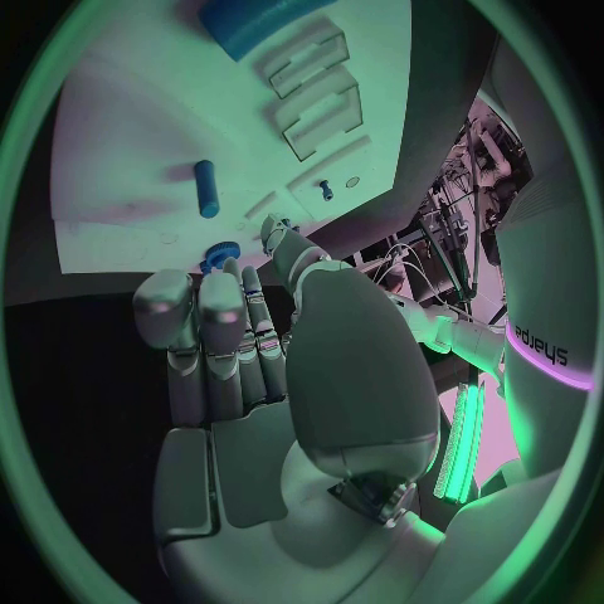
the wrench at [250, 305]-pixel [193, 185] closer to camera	no wrench visible
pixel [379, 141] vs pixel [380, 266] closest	pixel [379, 141]
